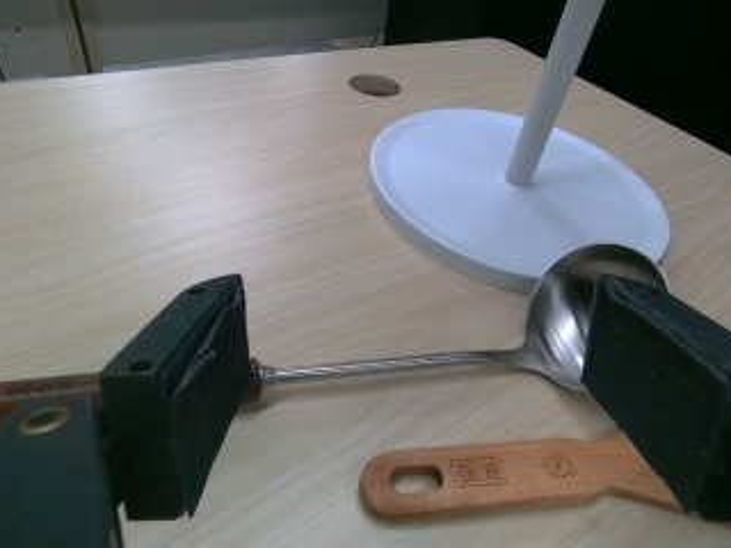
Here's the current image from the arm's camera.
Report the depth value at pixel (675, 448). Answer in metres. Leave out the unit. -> 0.075
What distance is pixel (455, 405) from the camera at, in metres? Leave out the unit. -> 0.216
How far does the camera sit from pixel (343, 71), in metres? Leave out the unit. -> 0.465
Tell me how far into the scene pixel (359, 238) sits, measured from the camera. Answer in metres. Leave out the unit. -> 0.290
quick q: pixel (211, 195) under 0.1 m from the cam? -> no
